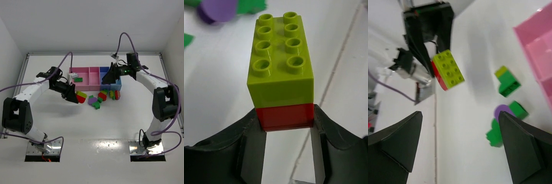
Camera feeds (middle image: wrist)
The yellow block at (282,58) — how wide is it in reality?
About 3.0 centimeters.
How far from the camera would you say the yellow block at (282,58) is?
About 9.8 centimeters.
